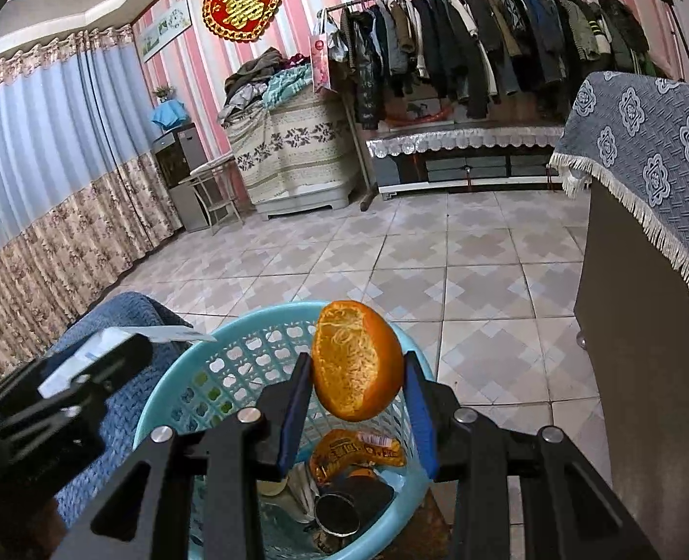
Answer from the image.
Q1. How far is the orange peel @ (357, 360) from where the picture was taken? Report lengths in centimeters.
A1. 10.6 cm

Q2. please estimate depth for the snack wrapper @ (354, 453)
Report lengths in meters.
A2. 0.334 m

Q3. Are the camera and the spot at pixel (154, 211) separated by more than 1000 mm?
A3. yes

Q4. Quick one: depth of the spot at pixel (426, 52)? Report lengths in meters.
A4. 1.160 m

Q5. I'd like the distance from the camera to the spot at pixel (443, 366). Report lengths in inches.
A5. 29.8 in

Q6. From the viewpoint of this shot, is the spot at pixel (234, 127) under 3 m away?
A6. yes

